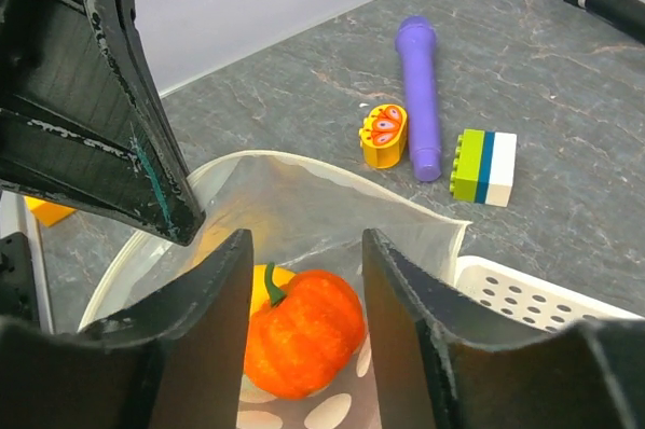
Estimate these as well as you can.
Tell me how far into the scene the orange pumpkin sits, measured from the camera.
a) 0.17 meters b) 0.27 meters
b
